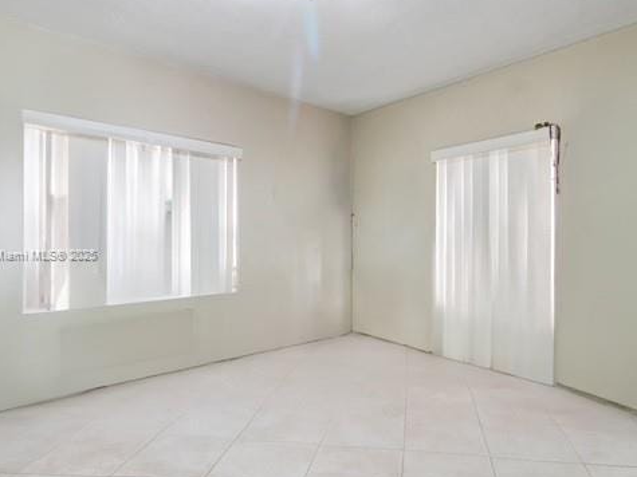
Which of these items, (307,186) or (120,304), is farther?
(307,186)

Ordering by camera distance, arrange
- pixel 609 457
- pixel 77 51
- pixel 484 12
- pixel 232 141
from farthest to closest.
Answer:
pixel 232 141, pixel 77 51, pixel 484 12, pixel 609 457

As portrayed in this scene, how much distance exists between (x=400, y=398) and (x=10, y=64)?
3.41 metres

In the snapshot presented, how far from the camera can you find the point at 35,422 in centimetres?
245

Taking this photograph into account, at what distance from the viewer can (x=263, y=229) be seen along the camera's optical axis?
389 centimetres

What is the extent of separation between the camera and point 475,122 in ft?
11.2

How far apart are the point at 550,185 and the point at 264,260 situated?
101 inches

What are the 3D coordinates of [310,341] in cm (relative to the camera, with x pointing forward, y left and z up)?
(423, 8, -112)

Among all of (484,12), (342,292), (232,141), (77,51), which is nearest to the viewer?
(484,12)

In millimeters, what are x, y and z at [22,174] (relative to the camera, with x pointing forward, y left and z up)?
(2718, 1942, 412)

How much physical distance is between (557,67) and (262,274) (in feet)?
9.84

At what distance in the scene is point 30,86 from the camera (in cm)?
275

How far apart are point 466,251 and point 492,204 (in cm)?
48

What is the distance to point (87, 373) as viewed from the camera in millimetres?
2929

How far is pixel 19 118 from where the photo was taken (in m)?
2.71

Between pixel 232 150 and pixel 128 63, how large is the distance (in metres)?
1.00

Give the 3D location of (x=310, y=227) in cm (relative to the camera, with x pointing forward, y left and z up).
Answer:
(425, 8, 11)

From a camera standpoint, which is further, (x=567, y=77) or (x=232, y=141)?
(x=232, y=141)

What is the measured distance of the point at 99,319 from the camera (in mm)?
3004

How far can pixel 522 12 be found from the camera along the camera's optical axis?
7.93 feet

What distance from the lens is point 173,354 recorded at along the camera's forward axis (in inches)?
132

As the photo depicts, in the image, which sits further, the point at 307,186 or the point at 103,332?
the point at 307,186

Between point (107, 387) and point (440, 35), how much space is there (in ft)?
11.5
